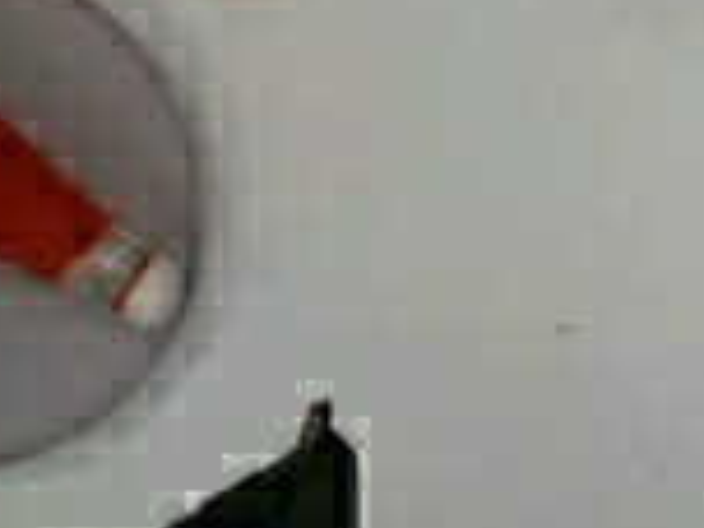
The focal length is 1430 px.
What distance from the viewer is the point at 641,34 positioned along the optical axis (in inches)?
23.79

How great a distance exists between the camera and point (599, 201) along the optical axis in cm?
60.4

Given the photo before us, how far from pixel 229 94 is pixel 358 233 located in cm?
8.1

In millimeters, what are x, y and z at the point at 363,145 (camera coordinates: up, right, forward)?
(50, 5, 609)

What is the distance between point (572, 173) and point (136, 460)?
221 millimetres

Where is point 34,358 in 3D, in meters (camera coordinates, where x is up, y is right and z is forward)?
(-0.041, -0.136, 0.622)

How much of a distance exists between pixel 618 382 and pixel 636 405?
0.012 m

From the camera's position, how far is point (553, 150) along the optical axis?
1.986 feet

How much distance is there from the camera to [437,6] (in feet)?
1.993

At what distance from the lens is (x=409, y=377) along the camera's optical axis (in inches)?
23.89

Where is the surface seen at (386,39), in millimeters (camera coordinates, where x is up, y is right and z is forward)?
(96, 15, 608)

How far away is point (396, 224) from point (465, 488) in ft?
0.379

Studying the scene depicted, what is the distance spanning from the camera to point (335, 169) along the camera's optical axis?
1.998 ft

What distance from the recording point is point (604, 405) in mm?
604

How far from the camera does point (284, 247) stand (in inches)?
24.00

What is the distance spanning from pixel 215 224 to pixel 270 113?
5.3 centimetres

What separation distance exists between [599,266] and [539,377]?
5.4 cm

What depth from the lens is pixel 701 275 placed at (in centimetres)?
60.2
